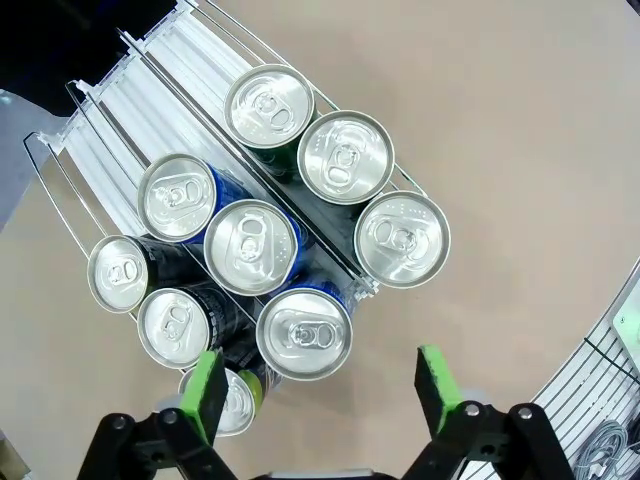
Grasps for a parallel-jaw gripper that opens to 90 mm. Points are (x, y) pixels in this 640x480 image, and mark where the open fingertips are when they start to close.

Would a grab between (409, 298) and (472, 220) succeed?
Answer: No

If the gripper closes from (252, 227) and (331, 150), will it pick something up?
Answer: No

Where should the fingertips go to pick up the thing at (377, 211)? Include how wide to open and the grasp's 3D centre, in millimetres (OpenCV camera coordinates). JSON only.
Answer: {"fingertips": [[323, 228], [393, 129]], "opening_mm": 77, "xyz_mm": [23, -40, 216]}

